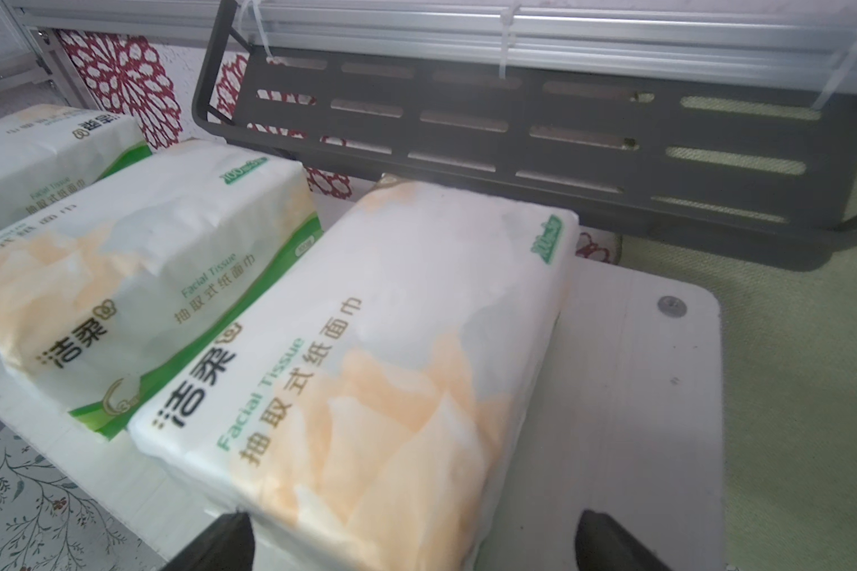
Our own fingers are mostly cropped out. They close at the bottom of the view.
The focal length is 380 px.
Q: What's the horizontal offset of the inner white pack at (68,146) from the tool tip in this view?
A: 0.212 m left
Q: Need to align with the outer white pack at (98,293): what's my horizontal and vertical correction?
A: 0.113 m left, 0.037 m up
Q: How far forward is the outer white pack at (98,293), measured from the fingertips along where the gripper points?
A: Roughly 0.060 m
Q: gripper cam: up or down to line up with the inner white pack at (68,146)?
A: Up
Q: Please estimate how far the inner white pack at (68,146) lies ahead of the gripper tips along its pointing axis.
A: Roughly 0.185 m
